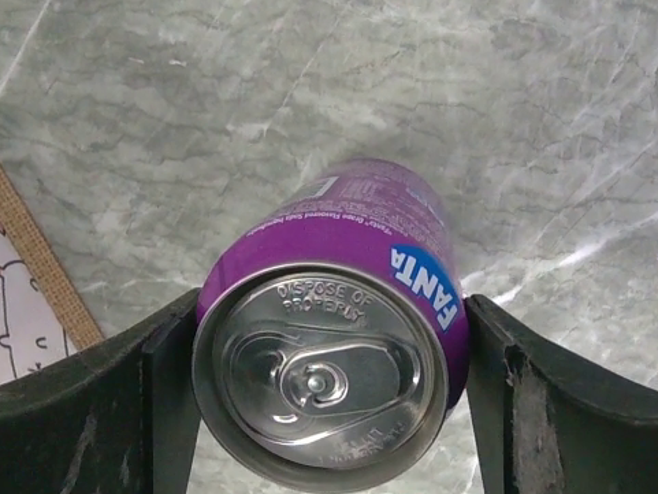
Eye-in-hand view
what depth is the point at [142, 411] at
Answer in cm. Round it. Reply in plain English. The point at [142, 411] has a depth from the camera of 9 centimetres.
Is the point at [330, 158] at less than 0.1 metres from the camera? no
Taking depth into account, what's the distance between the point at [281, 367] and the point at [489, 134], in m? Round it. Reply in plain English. In the real scene, the point at [281, 367] and the point at [489, 134] are separated by 0.13 metres, point to point.
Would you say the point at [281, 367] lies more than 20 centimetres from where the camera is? no
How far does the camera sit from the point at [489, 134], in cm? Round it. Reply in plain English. From where the picture was taken, the point at [489, 134] is about 20 centimetres away.
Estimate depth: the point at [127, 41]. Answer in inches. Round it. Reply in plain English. The camera is separated from the point at [127, 41] by 8 inches.
